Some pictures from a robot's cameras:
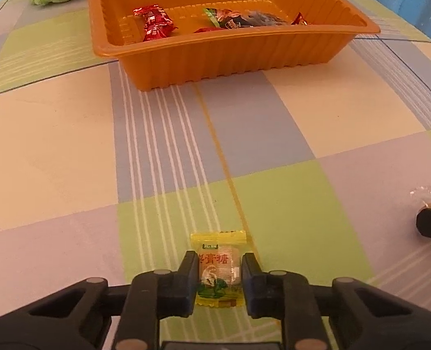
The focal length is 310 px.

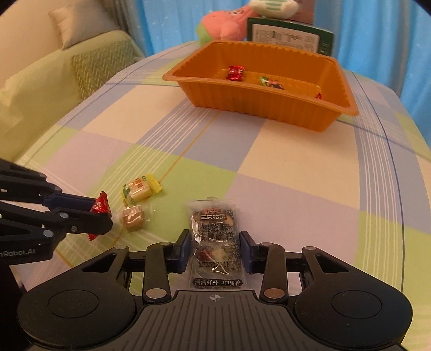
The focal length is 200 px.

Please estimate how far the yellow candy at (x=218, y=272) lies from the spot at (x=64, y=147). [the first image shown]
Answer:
Around 15.7 centimetres
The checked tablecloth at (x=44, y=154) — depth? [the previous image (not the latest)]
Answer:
Around 21.3 centimetres
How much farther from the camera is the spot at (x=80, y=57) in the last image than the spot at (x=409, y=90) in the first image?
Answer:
50.1 centimetres
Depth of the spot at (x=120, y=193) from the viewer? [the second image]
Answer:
Around 20.7 centimetres
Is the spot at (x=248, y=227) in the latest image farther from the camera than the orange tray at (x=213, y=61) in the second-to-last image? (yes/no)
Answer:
No
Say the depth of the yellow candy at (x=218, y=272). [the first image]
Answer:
Around 14.1 centimetres
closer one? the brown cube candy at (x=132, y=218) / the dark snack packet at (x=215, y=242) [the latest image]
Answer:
The dark snack packet
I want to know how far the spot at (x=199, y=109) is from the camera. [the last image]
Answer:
Around 29.9 centimetres
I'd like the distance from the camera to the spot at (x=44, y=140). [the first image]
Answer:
Around 22.2 centimetres
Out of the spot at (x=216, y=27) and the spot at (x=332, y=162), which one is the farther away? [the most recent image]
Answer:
The spot at (x=216, y=27)
